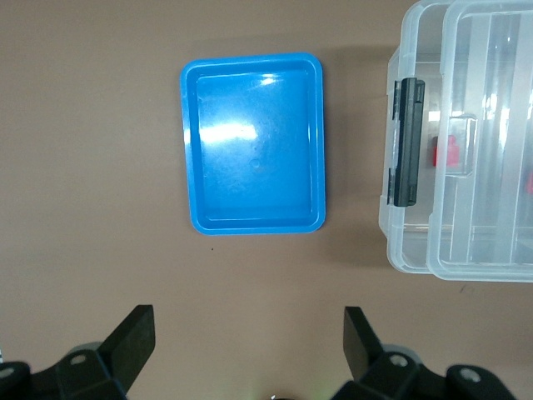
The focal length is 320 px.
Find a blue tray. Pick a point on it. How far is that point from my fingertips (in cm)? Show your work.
Where the fingertips would meet: at (248, 325), depth ≈ 16.4 cm
Blue tray: at (253, 142), depth ≈ 63.0 cm
Ahead = object depth - fingertip depth = 63.0 - 16.4 = 46.6 cm
Right of the fingertips ≈ -2.0 cm
Down from the fingertips ≈ -18.0 cm
Distance = sqrt(ahead^2 + right^2 + down^2) = sqrt(46.6^2 + (-2.0)^2 + (-18.0)^2) = 50.0 cm
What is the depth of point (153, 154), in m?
0.65
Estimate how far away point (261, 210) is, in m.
0.65
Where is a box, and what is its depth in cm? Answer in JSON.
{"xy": [466, 242], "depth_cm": 47.5}
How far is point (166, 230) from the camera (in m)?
0.67
